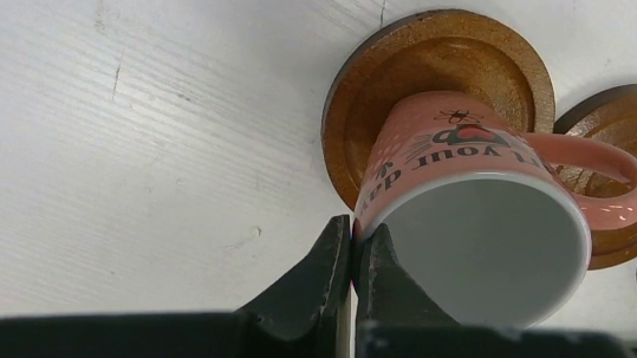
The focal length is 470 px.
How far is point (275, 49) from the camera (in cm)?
19.0
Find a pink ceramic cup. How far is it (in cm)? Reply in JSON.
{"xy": [492, 235], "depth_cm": 15.7}
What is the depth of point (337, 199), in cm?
23.0
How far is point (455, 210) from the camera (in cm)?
16.3
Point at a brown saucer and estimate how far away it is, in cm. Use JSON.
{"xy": [442, 50], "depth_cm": 19.7}
